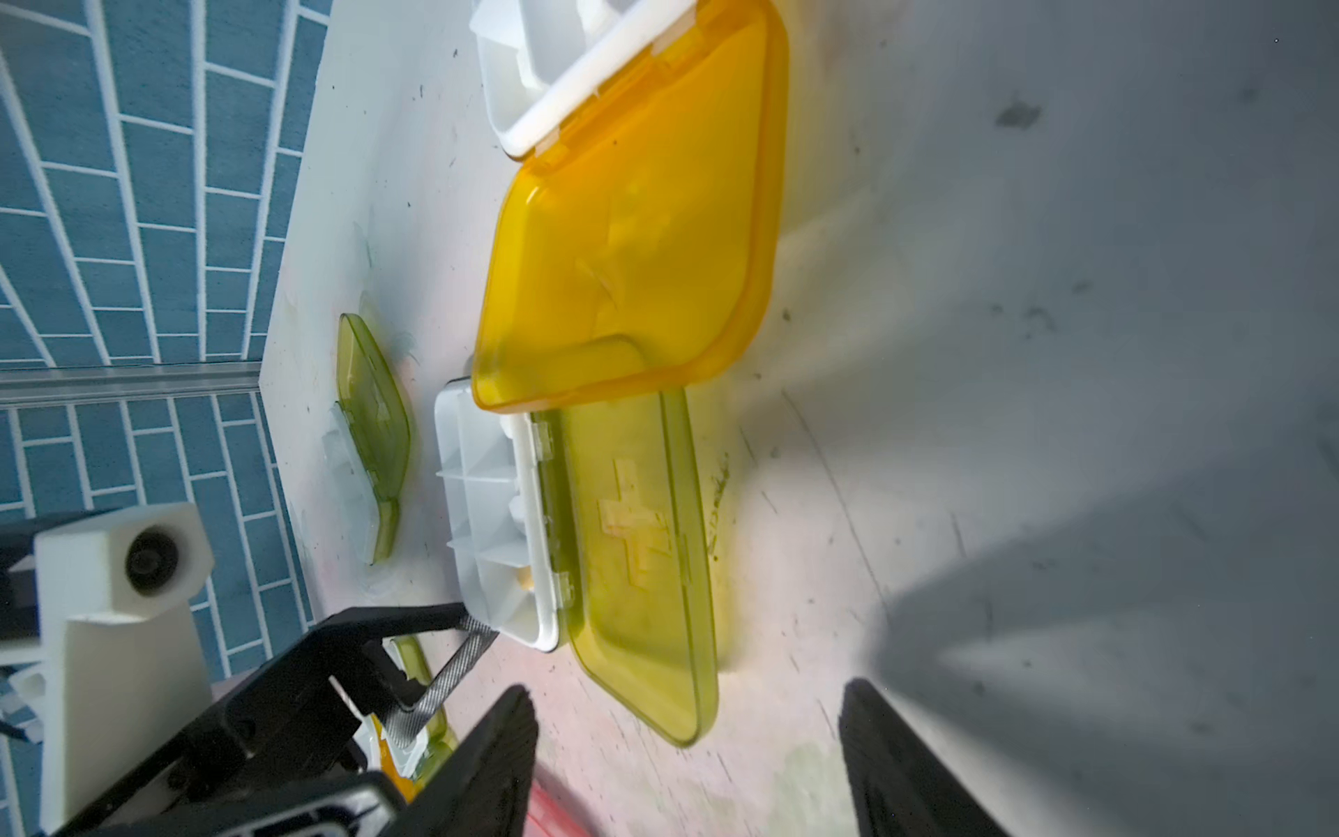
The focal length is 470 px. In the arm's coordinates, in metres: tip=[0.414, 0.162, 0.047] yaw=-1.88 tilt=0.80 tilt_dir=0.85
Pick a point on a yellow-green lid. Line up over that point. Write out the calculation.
Yellow-green lid: pixel (644, 602)
Spot straight below the gripper: (769, 630)
Offset right in the picture: about -0.033 m
Offset up in the picture: about 0.000 m
Picture right, in the arm's axes = (cos(yaw), sin(yaw)) = (cos(-1.88), sin(-1.88)) = (-0.304, -0.953)
Picture up, in the arm's axes = (-sin(yaw), cos(yaw)) = (0.953, -0.304)
Move = offset right * picture right + offset up * picture up = -0.033 * (-0.304, -0.953) + 0.000 * (0.953, -0.304) = (0.010, 0.031) m
Goal = tip + move = (0.414, 0.162) + (0.010, 0.031) = (0.424, 0.193) m
Length of the move = sqrt(0.010^2 + 0.031^2) = 0.033 m
Lined up already (within 0.02 m)? 0.033 >= 0.02, so no
